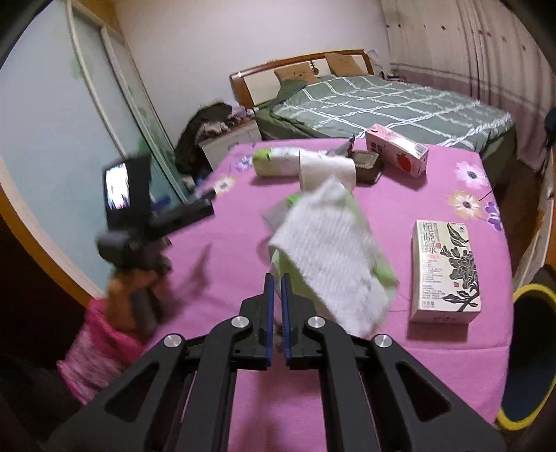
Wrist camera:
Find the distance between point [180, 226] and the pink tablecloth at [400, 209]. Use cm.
29.3 centimeters
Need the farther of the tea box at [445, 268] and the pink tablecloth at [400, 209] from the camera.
the pink tablecloth
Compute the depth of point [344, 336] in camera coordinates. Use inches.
2.8 inches
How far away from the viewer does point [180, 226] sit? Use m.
0.226 meters
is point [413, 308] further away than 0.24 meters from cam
no
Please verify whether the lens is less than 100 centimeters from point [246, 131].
no
